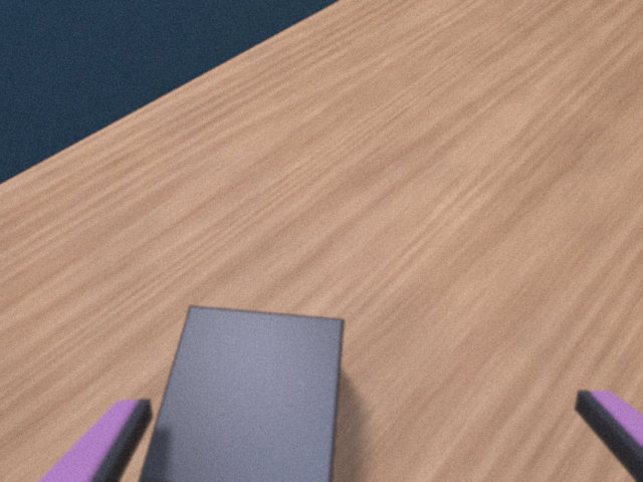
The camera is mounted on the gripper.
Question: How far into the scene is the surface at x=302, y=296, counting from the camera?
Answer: 17 cm

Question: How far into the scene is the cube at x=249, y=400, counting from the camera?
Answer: 11 cm

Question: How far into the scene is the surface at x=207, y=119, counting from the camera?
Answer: 23 cm

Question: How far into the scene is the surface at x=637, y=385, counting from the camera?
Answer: 15 cm

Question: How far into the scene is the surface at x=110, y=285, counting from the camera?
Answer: 17 cm

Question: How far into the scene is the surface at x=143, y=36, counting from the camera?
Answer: 56 cm

